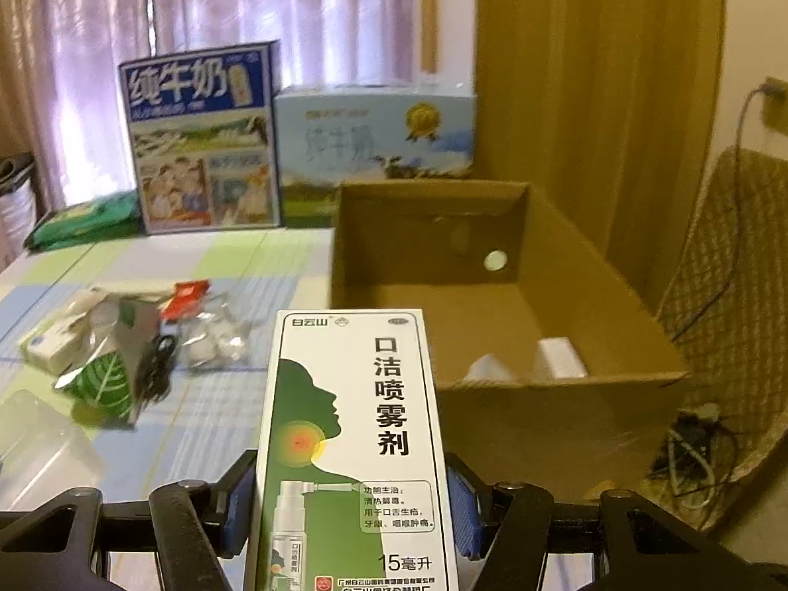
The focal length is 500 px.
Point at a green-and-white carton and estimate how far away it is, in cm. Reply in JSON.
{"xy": [352, 505], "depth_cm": 12.1}
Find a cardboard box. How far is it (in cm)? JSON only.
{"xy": [411, 242], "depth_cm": 54.5}
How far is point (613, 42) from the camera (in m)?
0.641
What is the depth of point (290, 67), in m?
1.401
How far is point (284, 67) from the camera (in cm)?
140.2
